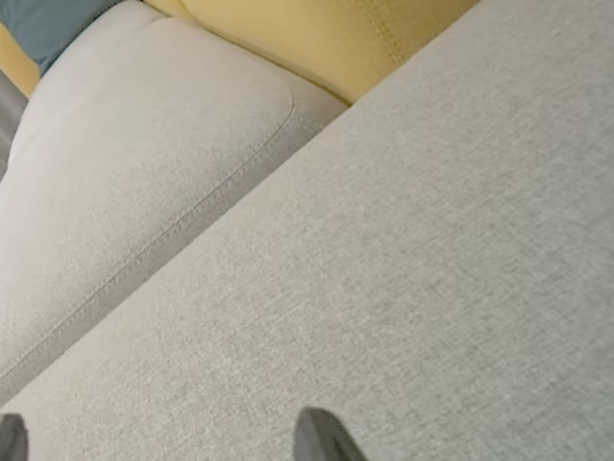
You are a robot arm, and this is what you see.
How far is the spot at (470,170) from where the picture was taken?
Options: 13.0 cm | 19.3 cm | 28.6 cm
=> 28.6 cm
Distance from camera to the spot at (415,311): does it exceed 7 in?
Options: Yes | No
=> Yes
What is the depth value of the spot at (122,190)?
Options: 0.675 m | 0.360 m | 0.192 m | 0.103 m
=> 0.675 m
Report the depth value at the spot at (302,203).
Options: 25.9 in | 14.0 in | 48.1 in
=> 14.0 in
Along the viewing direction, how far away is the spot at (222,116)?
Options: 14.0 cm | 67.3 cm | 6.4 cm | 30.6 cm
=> 67.3 cm
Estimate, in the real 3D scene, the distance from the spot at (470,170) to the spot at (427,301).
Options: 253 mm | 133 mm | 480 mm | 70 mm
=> 70 mm
